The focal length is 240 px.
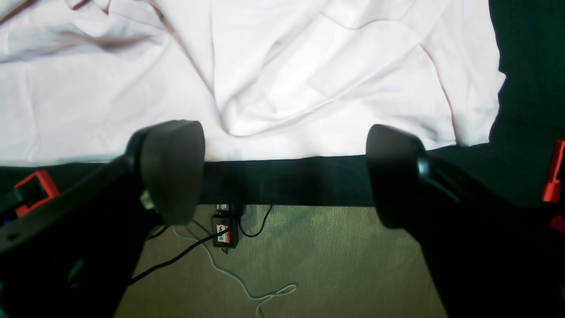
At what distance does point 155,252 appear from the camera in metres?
1.014

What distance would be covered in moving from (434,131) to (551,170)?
17.1 cm

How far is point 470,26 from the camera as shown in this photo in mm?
175

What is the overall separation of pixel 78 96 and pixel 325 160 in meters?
0.205

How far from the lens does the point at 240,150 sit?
0.192 m

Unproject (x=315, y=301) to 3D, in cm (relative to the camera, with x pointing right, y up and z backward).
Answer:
(13.8, -59.4, -100.6)

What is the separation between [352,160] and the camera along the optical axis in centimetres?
20.3

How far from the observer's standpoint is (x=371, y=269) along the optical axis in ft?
3.143

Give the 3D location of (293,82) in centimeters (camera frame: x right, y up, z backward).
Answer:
(0.8, 5.6, -17.4)

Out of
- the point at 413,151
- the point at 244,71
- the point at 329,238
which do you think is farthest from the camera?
the point at 329,238

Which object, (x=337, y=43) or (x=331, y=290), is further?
(x=331, y=290)

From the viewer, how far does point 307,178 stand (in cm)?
20.7

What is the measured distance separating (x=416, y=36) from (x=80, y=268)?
0.589ft

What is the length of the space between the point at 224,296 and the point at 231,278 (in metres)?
0.095

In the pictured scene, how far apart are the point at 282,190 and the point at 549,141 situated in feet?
0.832

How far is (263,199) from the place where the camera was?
0.211 m

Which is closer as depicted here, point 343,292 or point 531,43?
point 531,43

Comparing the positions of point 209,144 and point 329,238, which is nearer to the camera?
point 209,144

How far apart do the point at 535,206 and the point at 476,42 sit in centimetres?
18.4

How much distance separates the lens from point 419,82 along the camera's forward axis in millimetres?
165

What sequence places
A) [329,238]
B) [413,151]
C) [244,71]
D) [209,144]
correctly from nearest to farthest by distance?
[413,151] < [244,71] < [209,144] < [329,238]

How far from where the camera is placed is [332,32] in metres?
0.169

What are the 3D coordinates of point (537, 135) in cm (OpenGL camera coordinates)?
(23.3, 2.2, -21.8)
